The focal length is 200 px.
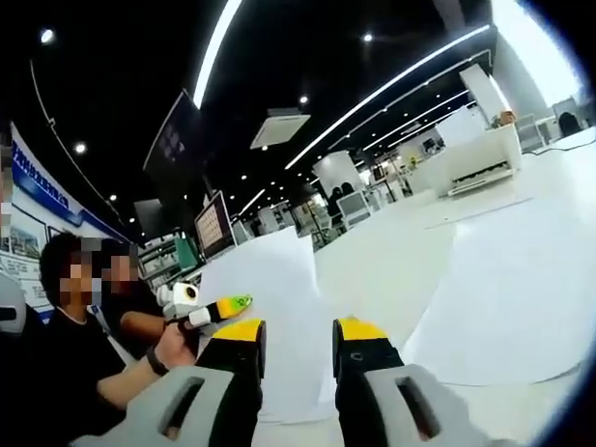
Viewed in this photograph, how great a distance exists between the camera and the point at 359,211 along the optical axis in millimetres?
2994

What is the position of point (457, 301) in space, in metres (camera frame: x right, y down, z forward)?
(0.170, 0.082, 0.156)

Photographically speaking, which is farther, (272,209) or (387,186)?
(272,209)

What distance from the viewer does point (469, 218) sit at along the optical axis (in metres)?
0.311

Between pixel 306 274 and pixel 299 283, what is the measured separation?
0.050ft

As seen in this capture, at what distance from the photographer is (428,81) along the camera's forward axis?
319.5 centimetres

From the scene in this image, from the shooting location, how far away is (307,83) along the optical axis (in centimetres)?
273.4

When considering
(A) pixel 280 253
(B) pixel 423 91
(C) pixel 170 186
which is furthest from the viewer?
(B) pixel 423 91

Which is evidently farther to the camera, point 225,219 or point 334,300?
point 225,219

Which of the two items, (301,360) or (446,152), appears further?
(446,152)

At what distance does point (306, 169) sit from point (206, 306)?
17.113 feet

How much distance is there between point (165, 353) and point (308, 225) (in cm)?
470.0

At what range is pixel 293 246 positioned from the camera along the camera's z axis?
0.315 metres

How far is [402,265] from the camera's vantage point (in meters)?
0.317

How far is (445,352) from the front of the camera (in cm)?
10.9

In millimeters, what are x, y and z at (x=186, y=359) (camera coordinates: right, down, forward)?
(-179, 217, 236)

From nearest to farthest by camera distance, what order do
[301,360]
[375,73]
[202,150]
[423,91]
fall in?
[301,360]
[202,150]
[375,73]
[423,91]

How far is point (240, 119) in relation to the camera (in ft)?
9.666

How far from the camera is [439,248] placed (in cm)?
29.2

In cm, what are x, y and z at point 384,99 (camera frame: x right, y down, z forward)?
(212.0, -304.8, 400.5)

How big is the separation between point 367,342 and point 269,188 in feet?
17.025

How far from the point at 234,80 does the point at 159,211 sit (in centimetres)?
191.6

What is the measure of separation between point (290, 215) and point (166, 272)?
341.9 centimetres
